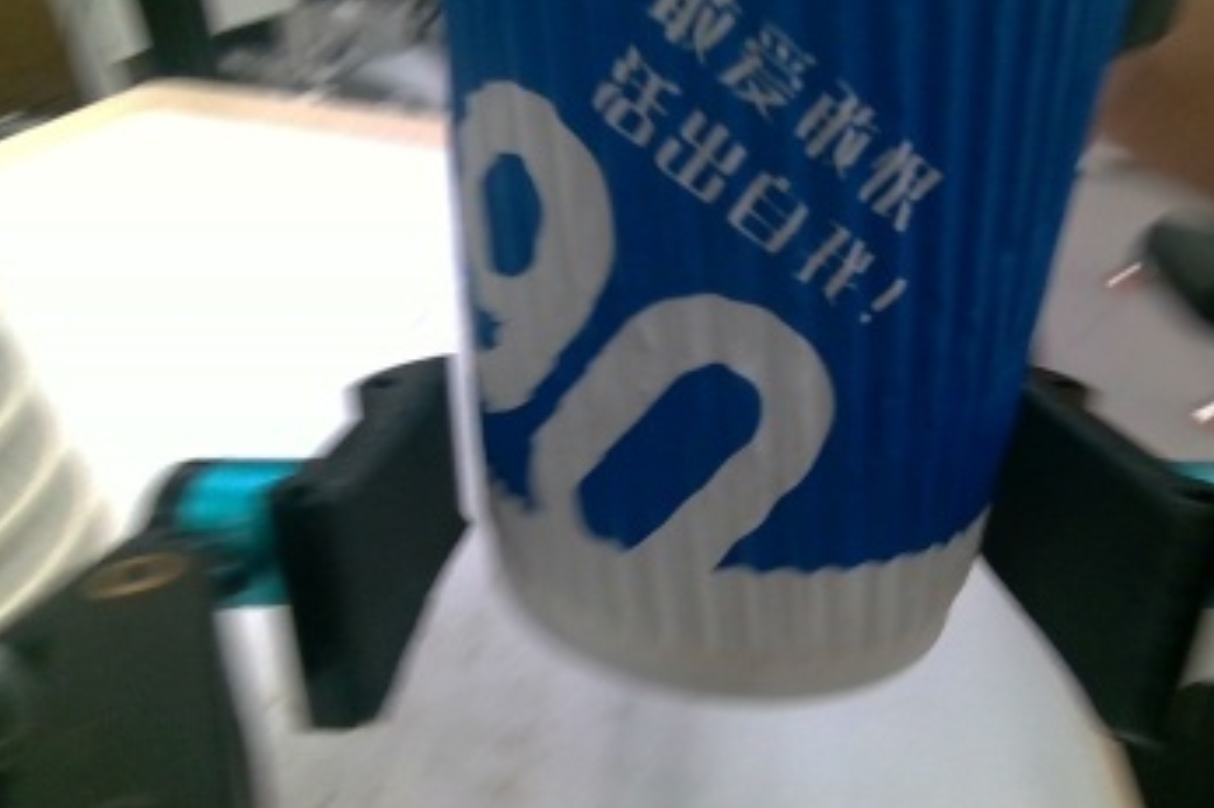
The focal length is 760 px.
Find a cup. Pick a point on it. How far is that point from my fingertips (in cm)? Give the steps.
Where the fingertips would meet: pixel (708, 448), depth ≈ 11.4 cm
Cup: pixel (771, 155), depth ≈ 6.5 cm
Ahead = object depth - fingertip depth = 6.5 - 11.4 = -4.9 cm
Right of the fingertips ≈ 0.1 cm
Down from the fingertips ≈ -2.8 cm
Distance = √(ahead² + right² + down²) = √((-4.9)² + 0.1² + (-2.8)²) = 5.6 cm
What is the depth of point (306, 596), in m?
0.074
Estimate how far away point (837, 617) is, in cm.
8.5
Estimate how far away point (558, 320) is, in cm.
7.6
